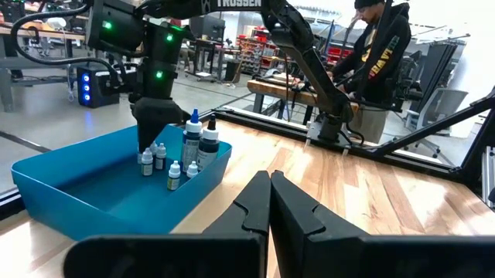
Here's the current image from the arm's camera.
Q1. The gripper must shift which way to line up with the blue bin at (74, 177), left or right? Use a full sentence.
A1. For alignment with the blue bin at (74, 177), the direction of travel is left.

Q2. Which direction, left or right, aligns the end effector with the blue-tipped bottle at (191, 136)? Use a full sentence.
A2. To line up with the blue-tipped bottle at (191, 136), the gripper must shift left.

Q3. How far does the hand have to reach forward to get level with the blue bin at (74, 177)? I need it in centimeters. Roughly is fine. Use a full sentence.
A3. The fingertips would come level with the blue bin at (74, 177) after a forward move of 23 cm.

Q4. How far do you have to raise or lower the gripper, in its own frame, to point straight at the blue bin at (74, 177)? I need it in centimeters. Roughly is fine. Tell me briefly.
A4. The gripper should go 12 cm down.

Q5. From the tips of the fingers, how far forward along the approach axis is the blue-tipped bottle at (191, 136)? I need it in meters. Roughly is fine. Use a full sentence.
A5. Looking down the gripper's axis, the fingertips are behind the blue-tipped bottle at (191, 136) by 0.31 m.

